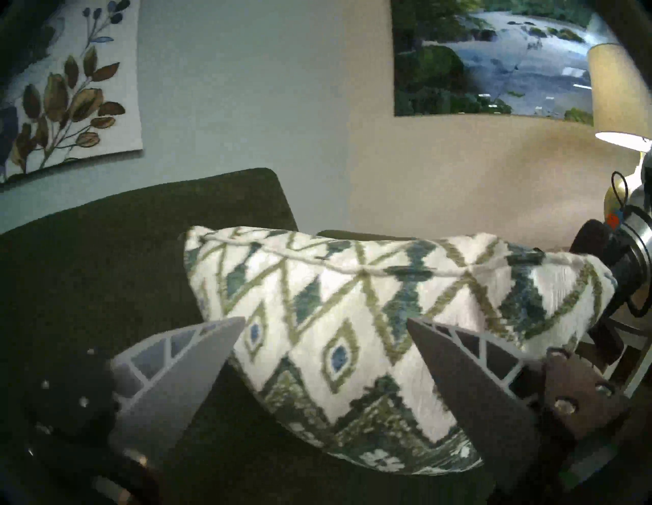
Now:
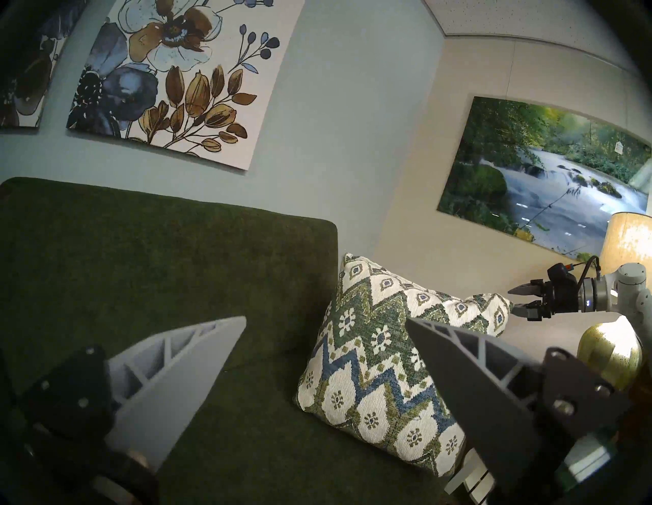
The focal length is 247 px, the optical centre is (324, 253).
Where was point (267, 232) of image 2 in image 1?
[168, 209]
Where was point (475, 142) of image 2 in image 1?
[409, 25]
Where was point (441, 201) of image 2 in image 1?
[396, 104]
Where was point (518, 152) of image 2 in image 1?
[459, 20]
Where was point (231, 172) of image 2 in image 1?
[124, 159]
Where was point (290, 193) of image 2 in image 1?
[212, 156]
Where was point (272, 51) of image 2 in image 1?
[123, 12]
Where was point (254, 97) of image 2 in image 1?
[116, 65]
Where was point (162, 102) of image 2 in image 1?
[24, 125]
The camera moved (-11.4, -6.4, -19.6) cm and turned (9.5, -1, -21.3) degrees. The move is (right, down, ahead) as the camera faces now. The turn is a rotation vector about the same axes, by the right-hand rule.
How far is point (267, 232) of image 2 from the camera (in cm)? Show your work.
In image 1: (168, 209)
Lens distortion: too large to triangulate
Depth by eye ~ 71.5 cm
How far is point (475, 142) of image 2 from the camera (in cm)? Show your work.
In image 1: (409, 25)
Lens distortion: too large to triangulate
Depth by eye ~ 144.5 cm
